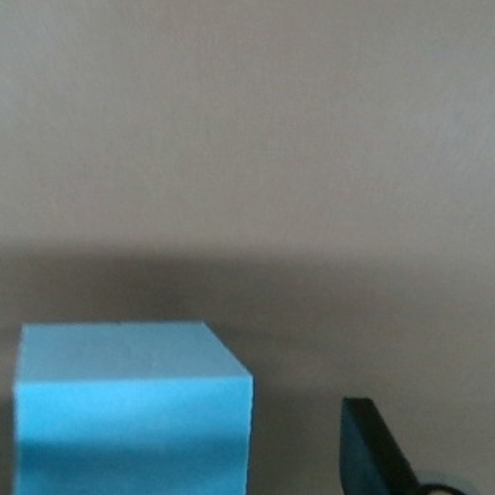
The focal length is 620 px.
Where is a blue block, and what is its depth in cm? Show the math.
Position in the image: (135, 411)
Endpoints: (16, 436), (249, 436)
Size in the image = 249 − 16 = 233 px
Real size ≈ 6.0 cm
Distance = focal length × real size ÷ size in the image = 620 × 6.0 ÷ 233 = 16.0 cm
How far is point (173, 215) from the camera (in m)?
0.21
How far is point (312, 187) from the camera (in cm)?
22.0
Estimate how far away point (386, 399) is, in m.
0.23
